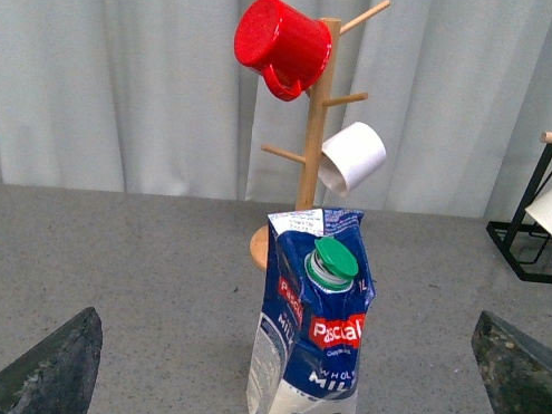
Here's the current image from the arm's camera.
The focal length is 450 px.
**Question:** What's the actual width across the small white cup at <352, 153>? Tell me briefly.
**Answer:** 8.6 cm

